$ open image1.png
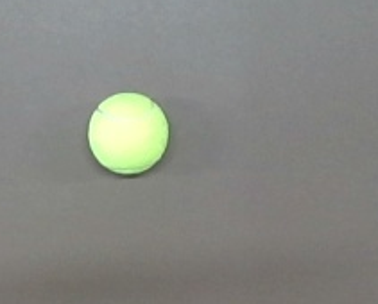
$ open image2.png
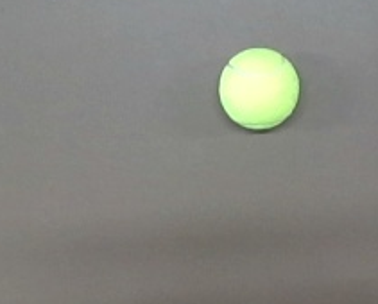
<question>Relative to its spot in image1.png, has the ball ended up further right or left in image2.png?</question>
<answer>Right.</answer>
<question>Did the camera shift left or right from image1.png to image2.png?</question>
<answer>Left.</answer>
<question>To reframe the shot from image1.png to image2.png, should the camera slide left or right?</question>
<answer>Left.</answer>
